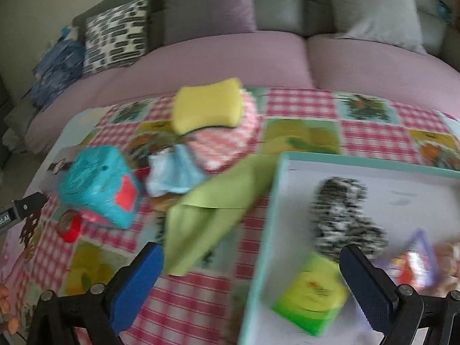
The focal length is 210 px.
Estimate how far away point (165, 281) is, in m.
0.195
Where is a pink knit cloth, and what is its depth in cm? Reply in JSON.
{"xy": [216, 146], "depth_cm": 27.5}
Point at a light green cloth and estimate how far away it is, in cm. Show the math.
Pixel: (216, 205)
Edge pixels: (195, 188), (233, 226)
Size in the image = √((233 - 195)² + (226 - 188)²) = 54 px
True size ≈ 5.8 cm
Depth = focal length × true size / size in the image = 210 × 5.8 / 54 = 22.6 cm
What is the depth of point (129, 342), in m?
0.151
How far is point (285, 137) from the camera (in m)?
0.299
